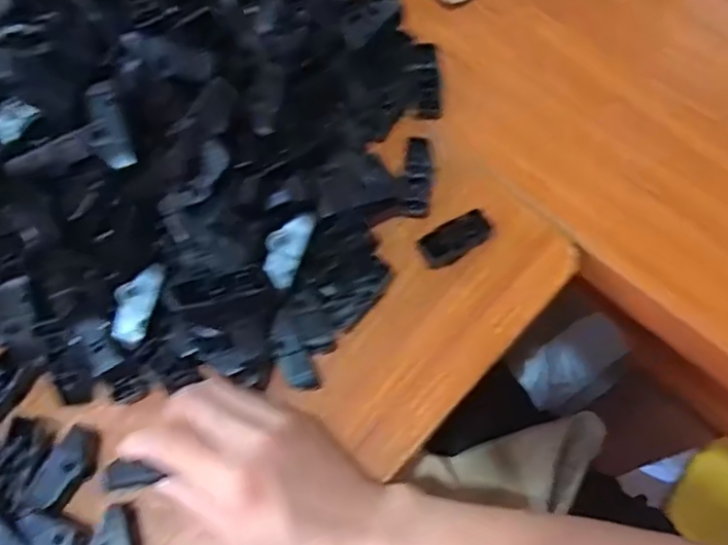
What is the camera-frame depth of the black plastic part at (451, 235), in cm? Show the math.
Opposite edges: (423, 259), (487, 218)
Physical size across the line of sight ≈ 4.4 cm
Size in the image = √((487 − 423)² + (259 − 218)²) = 76 px
Focal length ≈ 670 px
Depth = focal length × physical size ÷ size in the image = 670 × 4.4 ÷ 76 = 38.8 cm
